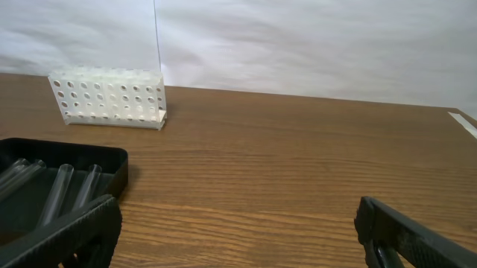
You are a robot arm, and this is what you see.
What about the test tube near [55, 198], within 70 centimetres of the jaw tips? Yes
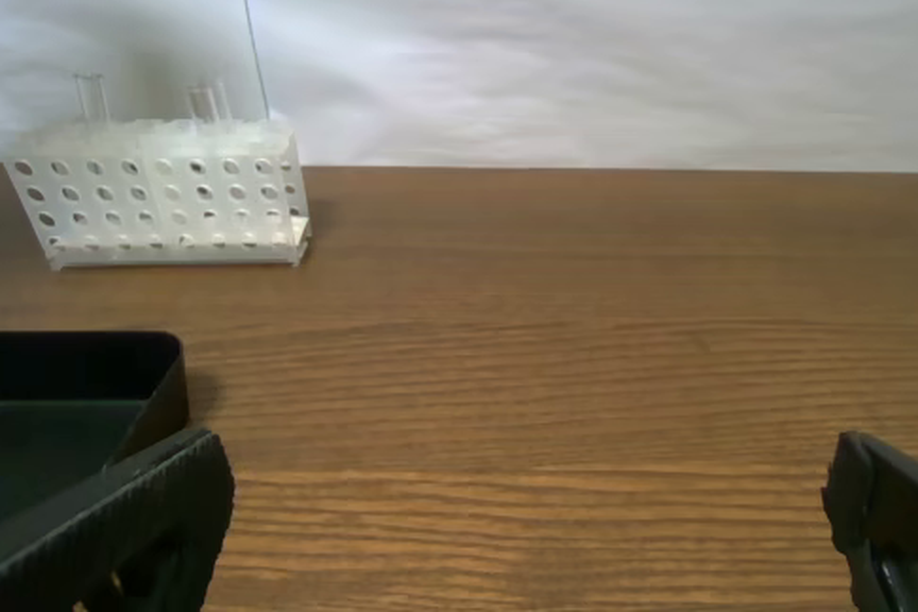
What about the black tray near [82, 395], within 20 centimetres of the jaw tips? No
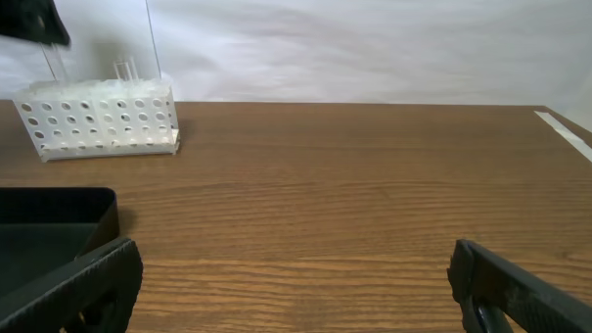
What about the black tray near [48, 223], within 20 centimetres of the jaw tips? No
